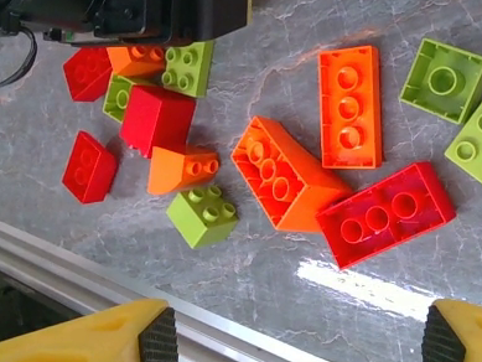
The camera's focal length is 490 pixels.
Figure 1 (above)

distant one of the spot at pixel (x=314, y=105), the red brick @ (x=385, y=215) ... The spot at pixel (x=314, y=105)
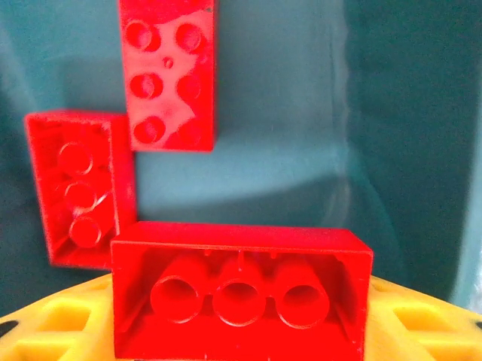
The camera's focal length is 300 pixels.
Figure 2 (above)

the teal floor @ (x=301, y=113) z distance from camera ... 12cm
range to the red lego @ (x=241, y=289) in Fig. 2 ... 7cm
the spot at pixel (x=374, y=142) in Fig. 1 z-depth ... 24cm
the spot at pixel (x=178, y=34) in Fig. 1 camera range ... 23cm
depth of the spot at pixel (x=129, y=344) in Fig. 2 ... 7cm
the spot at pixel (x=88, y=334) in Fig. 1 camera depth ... 8cm
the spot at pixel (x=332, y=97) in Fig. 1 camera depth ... 26cm
